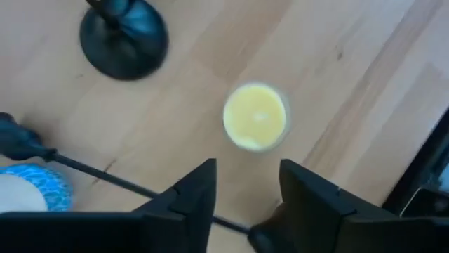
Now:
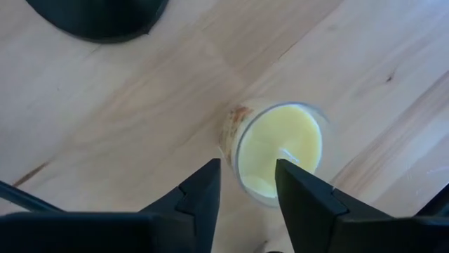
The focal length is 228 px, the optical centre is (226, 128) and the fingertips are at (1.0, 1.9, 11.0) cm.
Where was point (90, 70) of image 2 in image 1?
[131, 97]
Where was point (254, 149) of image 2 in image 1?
[236, 120]
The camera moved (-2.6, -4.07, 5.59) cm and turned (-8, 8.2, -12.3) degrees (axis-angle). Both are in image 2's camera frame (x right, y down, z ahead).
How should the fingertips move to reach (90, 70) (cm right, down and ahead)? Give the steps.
Same point in image 1: (131, 97)
Lens distortion: small
Corrected for the turn = (131, 97) rotated by (8, -8.2, 12.3) degrees = (99, 35)
Shift in y = 35 - 70 = -35 px
Pixels from centre = 35 - 128 = -93 px
Depth = (focal length * move down - pixels from centre * move ahead) / shift = (228 * (-4.07) - (-93) * 5.59) / (-35) = (-927.96 - (-519.87)) / (-35) = -408.09 / (-35) = 11.7 cm
Right of the camera = (x - centre x) * depth / focal length = (90 - 226) * 11.7 / 228 = -7.0 cm
Down from the camera = (y - centre y) * depth / focal length = (70 - 128) * 11.7 / 228 = -3.0 cm
From the fingertips = (right, down, depth) - fingertips = (-7.0, -3.0, 11.7) - (1.0, 1.9, 11.0) = (-8.0, -4.9, 0.7) cm
Is that point where the fingertips would close? no
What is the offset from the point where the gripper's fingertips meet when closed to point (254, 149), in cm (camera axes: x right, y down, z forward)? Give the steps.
Same point in image 1: (236, 120)
Lens distortion: small
Corrected for the turn = (236, 120) rotated by (8, -8.2, 12.3) degrees = (208, 87)
Shift in y = 87 - 149 = -62 px
Pixels from centre = 87 - 128 = -41 px
Depth = (focal length * move down - pixels from centre * move ahead) / shift = (228 * (-4.07) - (-41) * 5.59) / (-62) = (-927.96 - (-229.19)) / (-62) = -698.77 / (-62) = 11.3 cm
Right of the camera = (x - centre x) * depth / focal length = (254 - 226) * 11.3 / 228 = 1.4 cm
Down from the camera = (y - centre y) * depth / focal length = (149 - 128) * 11.3 / 228 = 1.0 cm
From the fingertips = (right, down, depth) - fingertips = (1.4, 1.0, 11.3) - (1.0, 1.9, 11.0) = (0.4, -0.9, 0.3) cm
Is that point where the fingertips would close? maybe
